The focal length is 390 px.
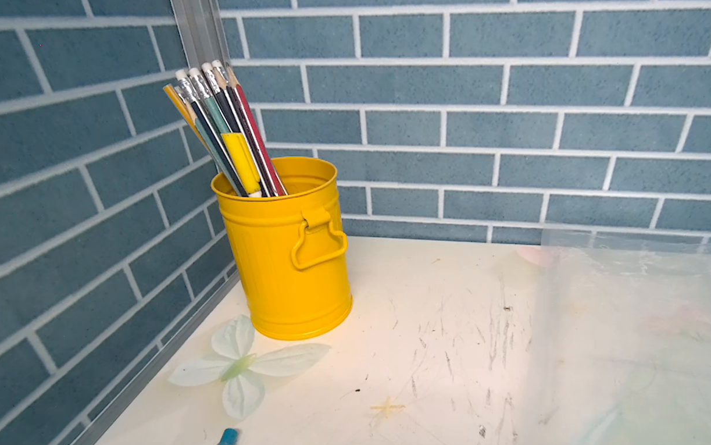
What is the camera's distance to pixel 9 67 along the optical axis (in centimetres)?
30.7

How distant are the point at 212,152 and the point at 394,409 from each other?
8.74 inches

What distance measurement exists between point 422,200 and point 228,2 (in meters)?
0.28

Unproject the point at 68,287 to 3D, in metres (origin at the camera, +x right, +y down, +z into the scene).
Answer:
(-0.214, 0.050, 0.329)

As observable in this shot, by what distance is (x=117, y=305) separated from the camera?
1.209 feet

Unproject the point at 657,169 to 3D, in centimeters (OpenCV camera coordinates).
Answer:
(32.4, -5.3, 38.9)

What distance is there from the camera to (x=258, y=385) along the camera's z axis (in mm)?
291

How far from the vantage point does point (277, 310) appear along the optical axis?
12.74 inches

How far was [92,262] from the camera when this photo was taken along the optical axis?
34.9 cm

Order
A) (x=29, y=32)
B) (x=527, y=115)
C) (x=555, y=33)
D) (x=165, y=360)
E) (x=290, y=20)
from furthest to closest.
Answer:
(x=290, y=20)
(x=527, y=115)
(x=555, y=33)
(x=165, y=360)
(x=29, y=32)

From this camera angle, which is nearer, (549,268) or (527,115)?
(549,268)

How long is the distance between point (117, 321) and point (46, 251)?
0.268ft

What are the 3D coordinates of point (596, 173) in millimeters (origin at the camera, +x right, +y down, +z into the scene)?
(268, -50, 413)

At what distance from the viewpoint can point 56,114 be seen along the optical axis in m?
0.33

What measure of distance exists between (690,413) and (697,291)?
162 millimetres

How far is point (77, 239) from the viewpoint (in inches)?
13.33

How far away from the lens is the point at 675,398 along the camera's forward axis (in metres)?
0.23

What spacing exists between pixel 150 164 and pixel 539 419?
0.40 m

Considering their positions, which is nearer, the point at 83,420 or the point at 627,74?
the point at 83,420

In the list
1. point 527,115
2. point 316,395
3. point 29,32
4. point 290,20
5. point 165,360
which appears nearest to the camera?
point 316,395

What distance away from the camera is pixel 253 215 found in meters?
0.29

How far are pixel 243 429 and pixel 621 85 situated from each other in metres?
0.44

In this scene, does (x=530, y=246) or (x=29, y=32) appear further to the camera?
(x=530, y=246)
